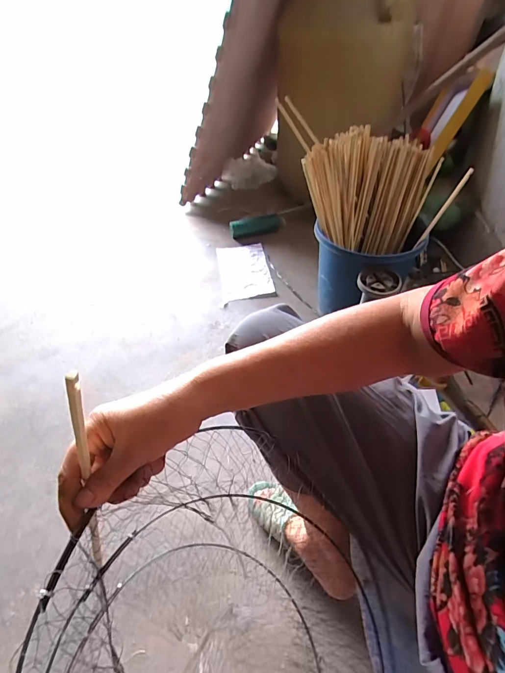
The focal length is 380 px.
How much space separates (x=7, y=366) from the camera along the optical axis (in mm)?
978

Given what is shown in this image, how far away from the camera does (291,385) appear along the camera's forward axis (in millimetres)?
344

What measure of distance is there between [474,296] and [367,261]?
57.5 cm

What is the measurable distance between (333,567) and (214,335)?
0.61m

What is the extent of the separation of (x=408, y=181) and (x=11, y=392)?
1.07 meters

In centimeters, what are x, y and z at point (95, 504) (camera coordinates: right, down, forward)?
(-11.7, 12.6, 28.1)

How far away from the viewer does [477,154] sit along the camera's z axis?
118.1cm

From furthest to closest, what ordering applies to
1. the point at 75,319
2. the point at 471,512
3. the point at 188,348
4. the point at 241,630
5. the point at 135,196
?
the point at 135,196, the point at 75,319, the point at 188,348, the point at 241,630, the point at 471,512

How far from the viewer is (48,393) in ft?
2.96

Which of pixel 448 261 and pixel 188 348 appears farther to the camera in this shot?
pixel 448 261

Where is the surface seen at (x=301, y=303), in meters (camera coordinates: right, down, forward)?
(0.140, -0.094, 1.072)

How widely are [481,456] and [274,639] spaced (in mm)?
403

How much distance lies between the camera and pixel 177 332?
3.343 ft

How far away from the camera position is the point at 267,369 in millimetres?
325

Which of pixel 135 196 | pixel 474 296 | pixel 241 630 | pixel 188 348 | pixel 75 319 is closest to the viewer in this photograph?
pixel 474 296

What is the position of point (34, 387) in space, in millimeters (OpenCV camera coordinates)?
(-535, 126, 925)

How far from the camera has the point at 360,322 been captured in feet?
1.11

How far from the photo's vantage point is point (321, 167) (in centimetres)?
82.3

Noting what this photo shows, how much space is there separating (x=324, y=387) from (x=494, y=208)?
96.9 centimetres

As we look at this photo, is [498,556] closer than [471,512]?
Yes

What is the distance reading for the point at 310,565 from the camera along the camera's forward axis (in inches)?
22.57

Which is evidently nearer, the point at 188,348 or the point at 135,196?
the point at 188,348

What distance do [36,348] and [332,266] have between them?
0.81m
